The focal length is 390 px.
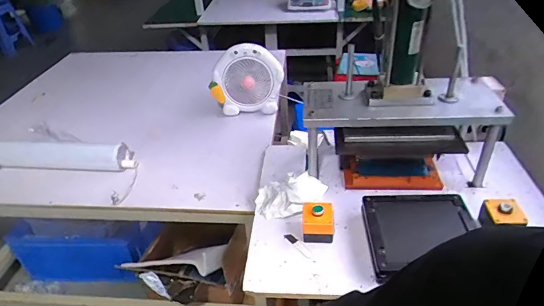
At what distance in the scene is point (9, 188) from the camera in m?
1.199

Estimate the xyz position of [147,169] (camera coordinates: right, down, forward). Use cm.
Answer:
(-42.4, 5.8, 131.4)

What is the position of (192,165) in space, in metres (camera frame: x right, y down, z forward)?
(-0.279, 0.043, 1.345)

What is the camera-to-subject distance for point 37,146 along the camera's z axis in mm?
1160

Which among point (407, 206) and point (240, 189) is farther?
point (240, 189)

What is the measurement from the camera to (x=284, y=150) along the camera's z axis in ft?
3.972

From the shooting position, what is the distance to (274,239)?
0.934 m

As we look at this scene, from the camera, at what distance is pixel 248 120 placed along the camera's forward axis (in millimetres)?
1391

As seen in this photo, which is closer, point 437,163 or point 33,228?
point 437,163

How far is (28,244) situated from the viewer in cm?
148.9

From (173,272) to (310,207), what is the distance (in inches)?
23.20

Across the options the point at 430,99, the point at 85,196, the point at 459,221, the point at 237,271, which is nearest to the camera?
the point at 459,221

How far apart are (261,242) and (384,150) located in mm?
408

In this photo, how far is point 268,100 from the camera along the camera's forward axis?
4.562 feet

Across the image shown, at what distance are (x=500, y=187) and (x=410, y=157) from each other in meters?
0.268

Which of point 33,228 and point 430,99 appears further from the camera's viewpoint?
point 33,228

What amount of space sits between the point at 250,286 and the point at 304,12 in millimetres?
2393

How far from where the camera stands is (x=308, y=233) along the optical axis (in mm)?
888

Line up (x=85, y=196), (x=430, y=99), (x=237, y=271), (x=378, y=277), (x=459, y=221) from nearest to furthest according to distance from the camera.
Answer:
(x=378, y=277) < (x=459, y=221) < (x=430, y=99) < (x=85, y=196) < (x=237, y=271)

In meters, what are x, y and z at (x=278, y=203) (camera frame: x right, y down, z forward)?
(0.017, 0.128, 0.982)

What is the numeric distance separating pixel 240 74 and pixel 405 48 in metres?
0.587

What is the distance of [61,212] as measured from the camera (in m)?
1.076

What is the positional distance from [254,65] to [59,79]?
2.662ft
